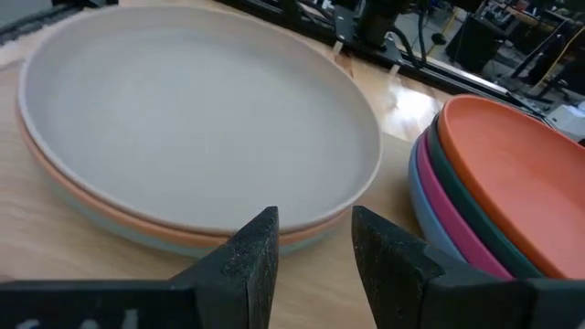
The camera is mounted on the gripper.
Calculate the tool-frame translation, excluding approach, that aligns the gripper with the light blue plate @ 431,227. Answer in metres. right 0.064 and down 0.029
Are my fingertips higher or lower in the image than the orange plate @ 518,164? lower
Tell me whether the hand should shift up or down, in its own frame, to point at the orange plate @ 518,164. down
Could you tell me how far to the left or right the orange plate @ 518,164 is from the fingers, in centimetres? right 16.2
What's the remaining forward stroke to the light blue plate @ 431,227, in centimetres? 3.8
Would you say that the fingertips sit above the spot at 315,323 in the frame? yes
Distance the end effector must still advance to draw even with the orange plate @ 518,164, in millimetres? 113
